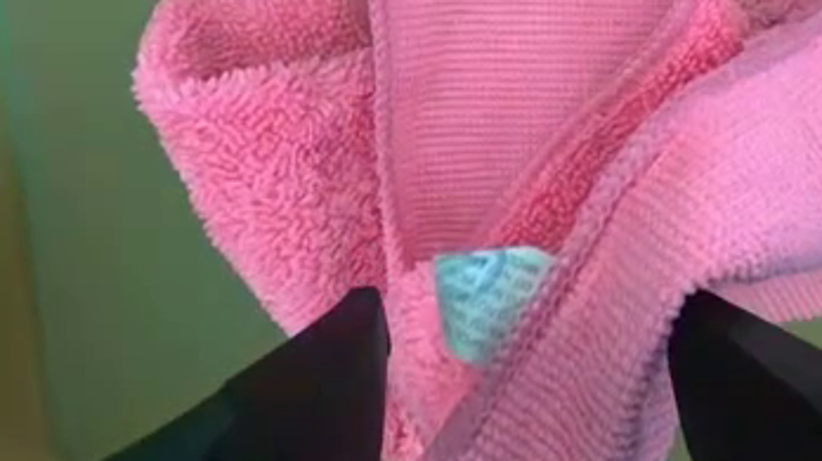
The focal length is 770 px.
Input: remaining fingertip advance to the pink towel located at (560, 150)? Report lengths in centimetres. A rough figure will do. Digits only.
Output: 6
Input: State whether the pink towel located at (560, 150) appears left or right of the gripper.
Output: right
